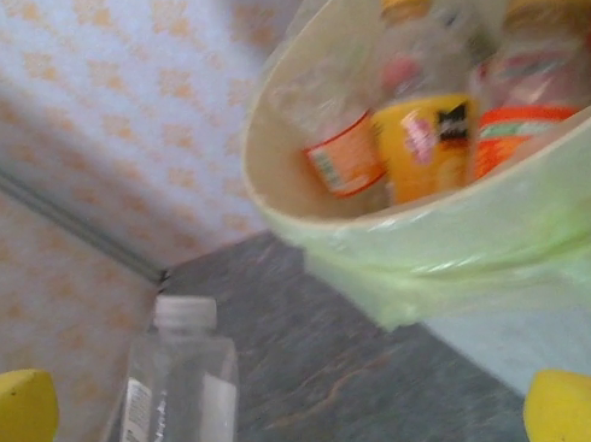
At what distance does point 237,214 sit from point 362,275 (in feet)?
1.936

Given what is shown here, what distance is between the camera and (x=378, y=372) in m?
0.497

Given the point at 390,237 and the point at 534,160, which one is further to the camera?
the point at 390,237

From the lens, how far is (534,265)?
0.172 meters

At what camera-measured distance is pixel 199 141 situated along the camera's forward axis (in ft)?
2.200

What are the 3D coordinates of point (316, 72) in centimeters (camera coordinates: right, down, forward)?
(1.6, -11.1, 35.0)

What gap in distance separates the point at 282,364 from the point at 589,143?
50.6cm

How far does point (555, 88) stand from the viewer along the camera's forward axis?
22.8 centimetres

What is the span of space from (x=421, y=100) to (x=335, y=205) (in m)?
0.090

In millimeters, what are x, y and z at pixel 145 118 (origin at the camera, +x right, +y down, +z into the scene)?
(-211, -144, 654)

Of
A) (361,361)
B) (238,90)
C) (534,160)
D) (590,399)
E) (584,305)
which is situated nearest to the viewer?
(590,399)

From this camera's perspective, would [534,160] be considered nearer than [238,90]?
Yes

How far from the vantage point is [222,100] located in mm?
602

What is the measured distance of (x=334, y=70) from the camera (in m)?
0.360

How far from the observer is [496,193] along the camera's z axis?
155 millimetres

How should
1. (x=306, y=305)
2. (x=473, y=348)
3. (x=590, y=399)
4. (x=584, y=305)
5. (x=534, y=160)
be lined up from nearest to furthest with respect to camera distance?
(x=590, y=399) → (x=534, y=160) → (x=584, y=305) → (x=473, y=348) → (x=306, y=305)

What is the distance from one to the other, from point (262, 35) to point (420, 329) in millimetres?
359

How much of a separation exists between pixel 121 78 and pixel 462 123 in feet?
1.573

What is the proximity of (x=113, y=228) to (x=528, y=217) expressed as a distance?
87.2 centimetres

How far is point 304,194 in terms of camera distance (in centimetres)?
30.8

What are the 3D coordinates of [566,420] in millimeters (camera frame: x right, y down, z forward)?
(47, 35, 83)

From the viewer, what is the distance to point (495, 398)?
0.407 m

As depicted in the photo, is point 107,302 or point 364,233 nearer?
point 364,233
